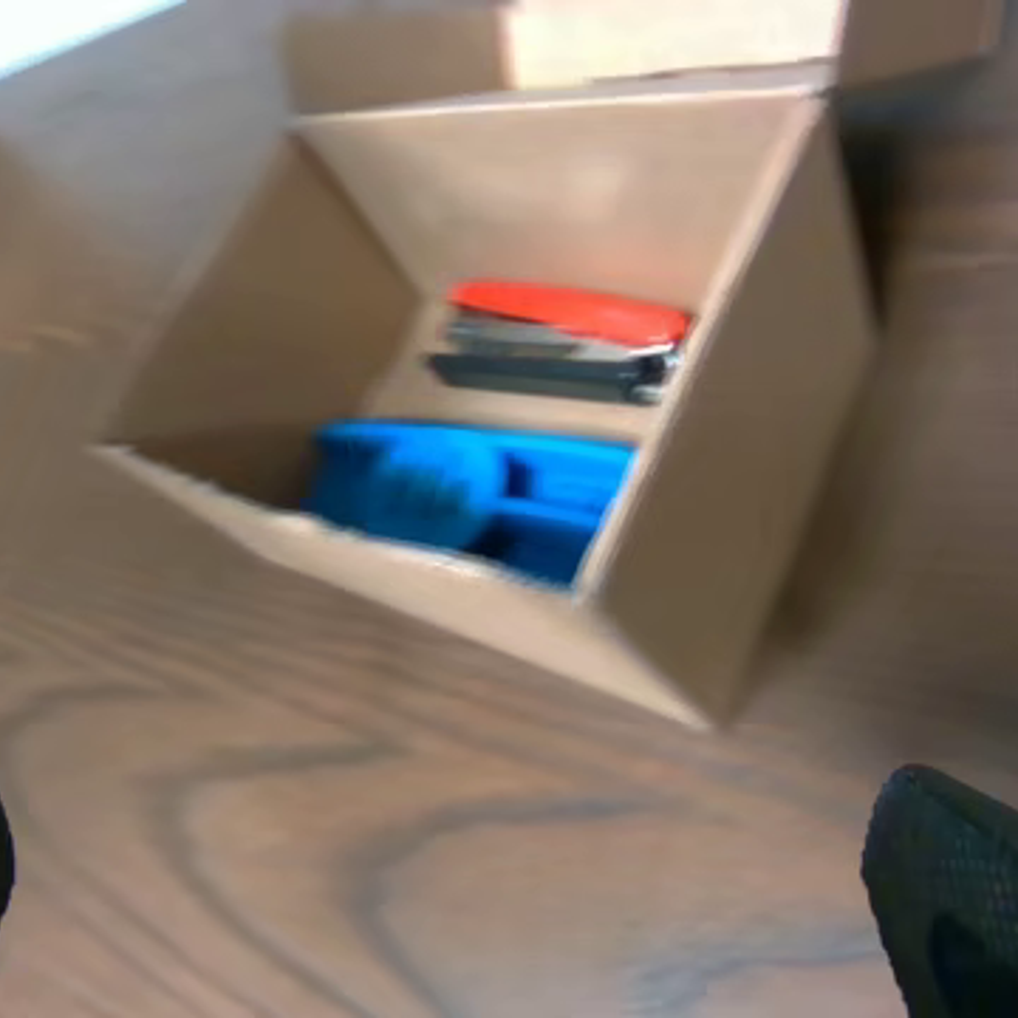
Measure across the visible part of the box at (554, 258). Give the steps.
Real size ≈ 20.8 cm
Edges: (275, 153), (863, 374)
Apparent size = √((863 - 275)² + (374 - 153)²) = 628 px
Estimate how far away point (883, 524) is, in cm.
25.4
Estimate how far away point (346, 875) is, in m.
0.29
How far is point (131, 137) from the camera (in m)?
0.64
